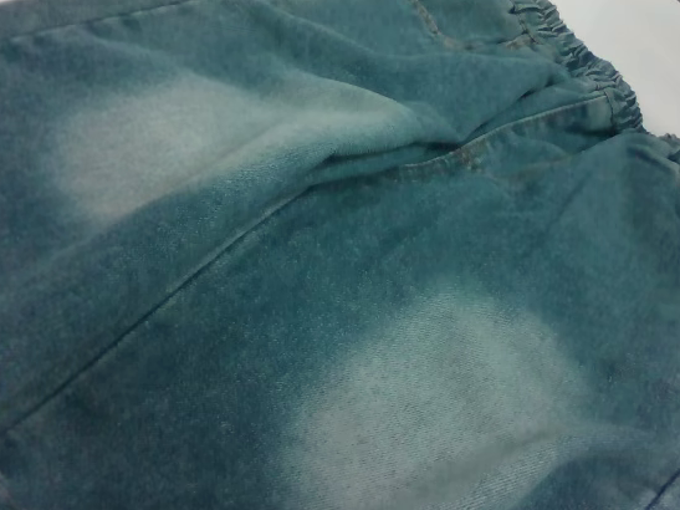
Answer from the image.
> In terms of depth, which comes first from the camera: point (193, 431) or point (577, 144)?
point (193, 431)
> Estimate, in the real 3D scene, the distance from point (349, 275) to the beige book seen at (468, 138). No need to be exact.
I can't answer that: there isn't a beige book in the photo.
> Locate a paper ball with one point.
I can't see the paper ball here.
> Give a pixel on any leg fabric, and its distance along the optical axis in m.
(313, 320), 0.29 m
